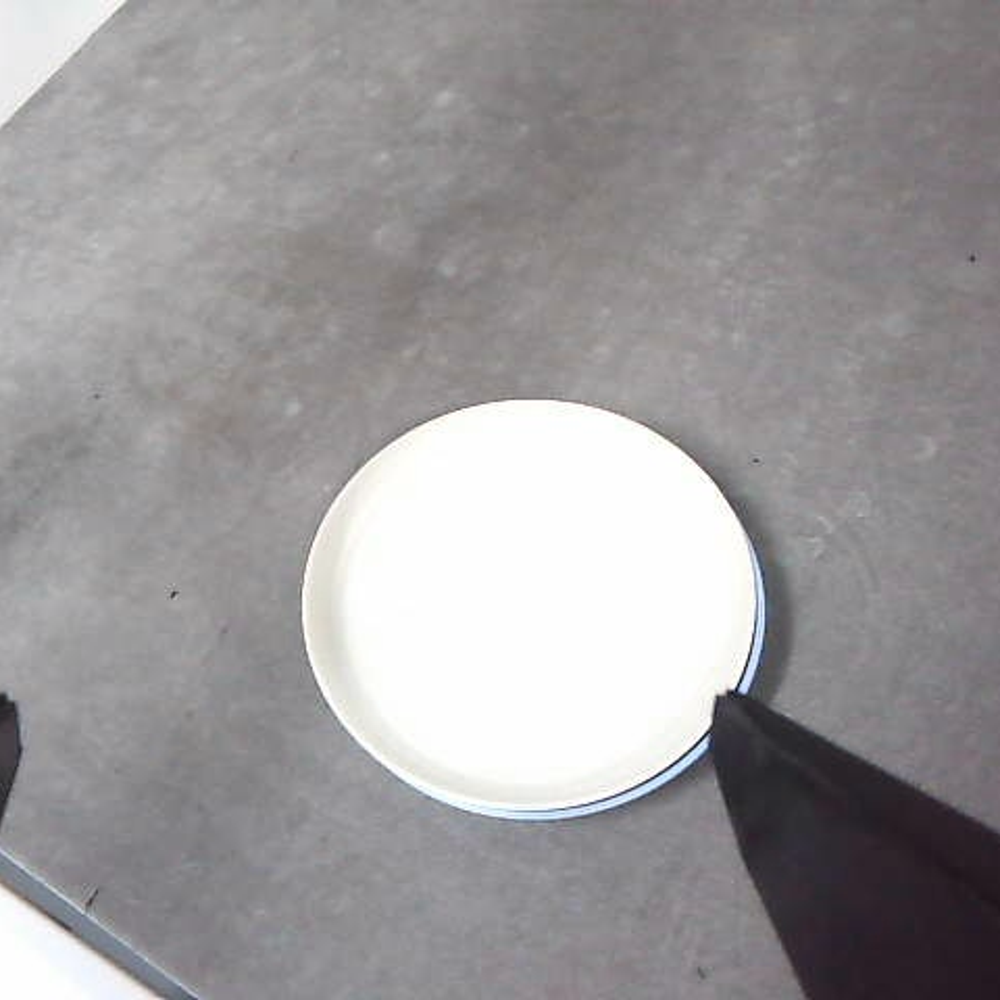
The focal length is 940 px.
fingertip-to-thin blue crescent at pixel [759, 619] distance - 33.0 cm
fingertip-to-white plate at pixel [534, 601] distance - 33.6 cm
